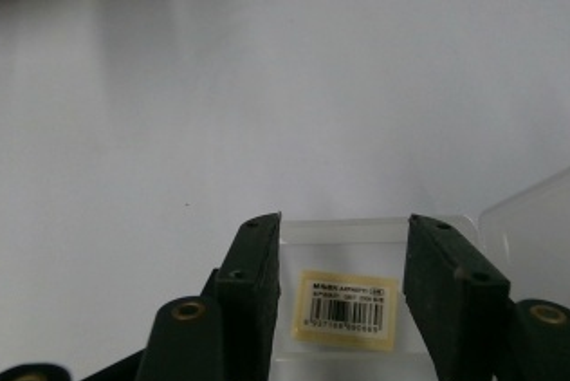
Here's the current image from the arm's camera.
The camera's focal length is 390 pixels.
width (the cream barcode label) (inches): 1.2
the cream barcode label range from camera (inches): 5.1
